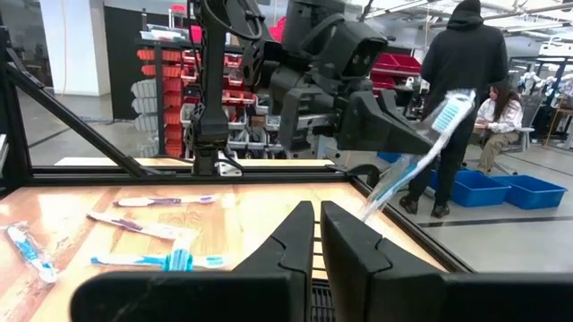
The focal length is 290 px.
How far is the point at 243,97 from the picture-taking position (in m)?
2.23

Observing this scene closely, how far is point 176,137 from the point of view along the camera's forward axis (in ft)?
8.50

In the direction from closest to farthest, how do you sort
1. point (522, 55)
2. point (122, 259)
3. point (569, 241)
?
point (122, 259) → point (569, 241) → point (522, 55)

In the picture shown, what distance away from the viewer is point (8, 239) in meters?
0.42

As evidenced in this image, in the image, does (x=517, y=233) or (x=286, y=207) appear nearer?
(x=286, y=207)

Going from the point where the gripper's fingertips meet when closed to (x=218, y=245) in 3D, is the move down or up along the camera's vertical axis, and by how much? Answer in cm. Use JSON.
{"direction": "down", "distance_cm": 11.2}

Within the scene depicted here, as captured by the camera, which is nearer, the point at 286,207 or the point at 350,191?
the point at 286,207

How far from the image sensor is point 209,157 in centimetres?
66.0

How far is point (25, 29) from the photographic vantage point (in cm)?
429.5

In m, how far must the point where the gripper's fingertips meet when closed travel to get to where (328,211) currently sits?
0.01

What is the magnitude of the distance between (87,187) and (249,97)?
5.712 ft

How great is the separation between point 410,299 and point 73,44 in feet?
18.98

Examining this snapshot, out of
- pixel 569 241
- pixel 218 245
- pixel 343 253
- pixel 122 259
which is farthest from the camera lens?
pixel 569 241

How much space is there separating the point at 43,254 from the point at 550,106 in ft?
20.98

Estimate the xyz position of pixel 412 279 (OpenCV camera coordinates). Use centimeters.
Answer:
(1.9, 1.8, 4.3)

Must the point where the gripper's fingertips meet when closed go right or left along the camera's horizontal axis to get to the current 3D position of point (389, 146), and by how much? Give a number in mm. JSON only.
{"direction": "right", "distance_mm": 83}

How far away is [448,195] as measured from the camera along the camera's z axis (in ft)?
7.96

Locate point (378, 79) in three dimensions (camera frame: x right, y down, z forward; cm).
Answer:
(141.0, -129.5, 447.5)

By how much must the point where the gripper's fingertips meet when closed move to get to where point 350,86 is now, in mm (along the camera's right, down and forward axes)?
(54, -96, 186)

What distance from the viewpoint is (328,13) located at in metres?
0.31

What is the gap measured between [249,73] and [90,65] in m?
5.31

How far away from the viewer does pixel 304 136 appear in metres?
0.26

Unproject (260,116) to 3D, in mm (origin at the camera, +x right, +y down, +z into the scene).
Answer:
(-221, -365, 2315)

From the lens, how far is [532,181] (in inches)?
114.52

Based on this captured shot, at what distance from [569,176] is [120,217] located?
15.810ft

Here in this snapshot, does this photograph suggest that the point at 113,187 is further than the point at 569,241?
No

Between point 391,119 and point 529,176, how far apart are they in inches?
140.69
